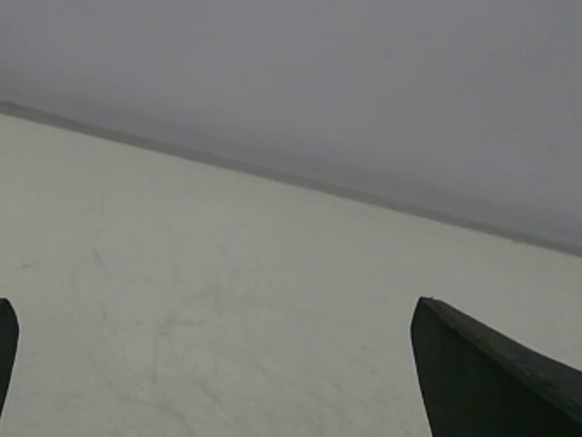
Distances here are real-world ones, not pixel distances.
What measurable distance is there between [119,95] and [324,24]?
0.855 ft

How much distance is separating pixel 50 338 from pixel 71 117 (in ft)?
1.009

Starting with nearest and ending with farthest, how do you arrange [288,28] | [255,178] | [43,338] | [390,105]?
[43,338], [288,28], [390,105], [255,178]

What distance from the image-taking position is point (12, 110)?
0.818 meters

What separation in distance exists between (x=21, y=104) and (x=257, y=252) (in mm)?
349

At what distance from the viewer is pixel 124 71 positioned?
76.9 cm

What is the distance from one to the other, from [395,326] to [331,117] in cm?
25.2

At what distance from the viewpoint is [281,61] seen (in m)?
0.746

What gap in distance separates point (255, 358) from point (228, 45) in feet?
1.109

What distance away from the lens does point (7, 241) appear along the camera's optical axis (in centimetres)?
70.0

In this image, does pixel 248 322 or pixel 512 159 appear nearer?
pixel 248 322

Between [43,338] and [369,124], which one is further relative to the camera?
[369,124]

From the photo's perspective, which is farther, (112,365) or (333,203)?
(333,203)

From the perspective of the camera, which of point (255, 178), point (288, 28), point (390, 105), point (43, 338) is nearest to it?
point (43, 338)

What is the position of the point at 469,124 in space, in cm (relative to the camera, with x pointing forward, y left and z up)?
(80.0, -20.0, 10.6)

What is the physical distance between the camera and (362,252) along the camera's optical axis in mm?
840

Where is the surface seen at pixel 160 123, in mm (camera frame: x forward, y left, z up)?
(828, 164, 118)

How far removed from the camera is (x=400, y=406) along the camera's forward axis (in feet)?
2.350

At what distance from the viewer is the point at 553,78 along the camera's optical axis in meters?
0.746

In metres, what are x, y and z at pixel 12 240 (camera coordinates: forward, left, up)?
(0.704, 0.304, -0.024)

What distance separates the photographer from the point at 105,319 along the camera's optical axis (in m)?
0.676

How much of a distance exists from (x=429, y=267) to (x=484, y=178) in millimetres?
130

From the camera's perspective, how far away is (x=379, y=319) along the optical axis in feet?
2.565
